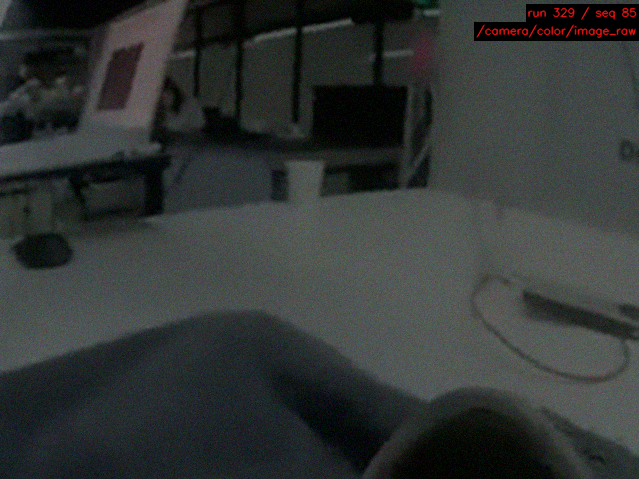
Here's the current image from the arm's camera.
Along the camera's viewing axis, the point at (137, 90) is twenty-seven inches out.
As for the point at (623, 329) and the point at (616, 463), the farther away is the point at (623, 329).
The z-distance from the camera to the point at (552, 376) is thirteen inches.
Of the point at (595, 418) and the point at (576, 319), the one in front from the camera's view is the point at (595, 418).
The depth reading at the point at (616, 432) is ten inches.
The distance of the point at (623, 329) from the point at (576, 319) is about two inches.
